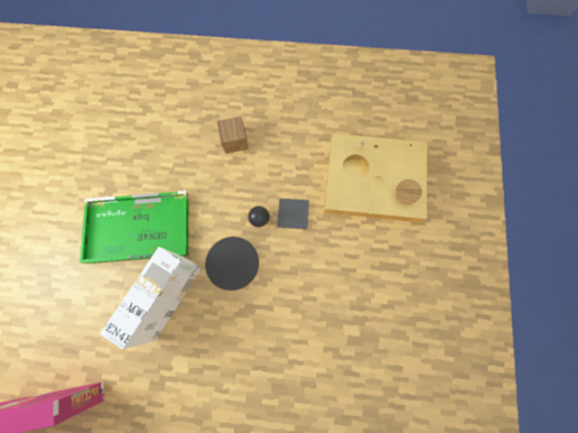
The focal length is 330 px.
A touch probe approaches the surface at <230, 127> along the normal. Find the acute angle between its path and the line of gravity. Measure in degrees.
0 degrees
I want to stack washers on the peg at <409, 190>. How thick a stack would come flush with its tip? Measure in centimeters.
1.0 cm
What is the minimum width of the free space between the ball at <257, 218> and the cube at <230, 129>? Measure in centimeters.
12.5 cm
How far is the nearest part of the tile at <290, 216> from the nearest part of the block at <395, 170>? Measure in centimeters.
2.9 cm
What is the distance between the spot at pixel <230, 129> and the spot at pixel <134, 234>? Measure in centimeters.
26.2 cm
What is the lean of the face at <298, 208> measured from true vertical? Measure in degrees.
90 degrees
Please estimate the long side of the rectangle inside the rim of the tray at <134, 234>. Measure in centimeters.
17.9 cm
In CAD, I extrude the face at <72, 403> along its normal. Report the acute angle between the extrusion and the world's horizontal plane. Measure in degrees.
0 degrees
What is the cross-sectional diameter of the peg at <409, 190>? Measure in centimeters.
4.4 cm
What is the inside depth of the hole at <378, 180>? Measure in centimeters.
0.4 cm
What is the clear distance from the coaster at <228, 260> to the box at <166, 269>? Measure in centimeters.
0.7 cm
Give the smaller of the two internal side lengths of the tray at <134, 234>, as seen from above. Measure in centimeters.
10.9 cm
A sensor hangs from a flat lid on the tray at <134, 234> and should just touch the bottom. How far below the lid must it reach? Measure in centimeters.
1.2 cm
